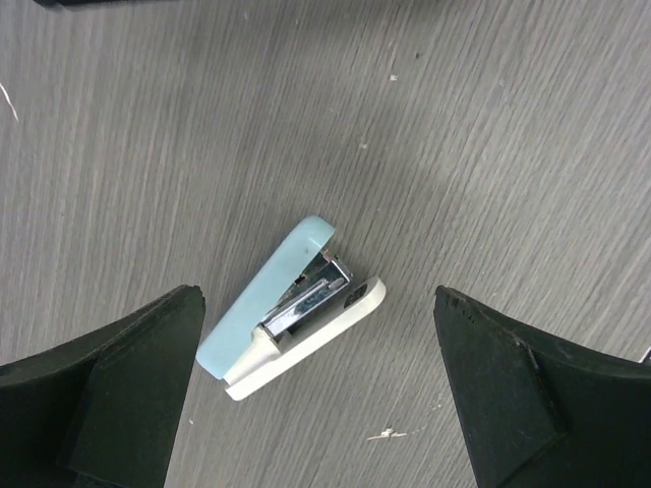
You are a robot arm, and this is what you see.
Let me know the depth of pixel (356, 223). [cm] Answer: 20.9
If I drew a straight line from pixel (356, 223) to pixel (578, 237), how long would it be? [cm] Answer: 10.9
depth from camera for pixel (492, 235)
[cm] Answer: 20.0
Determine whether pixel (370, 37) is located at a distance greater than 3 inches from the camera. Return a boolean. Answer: true
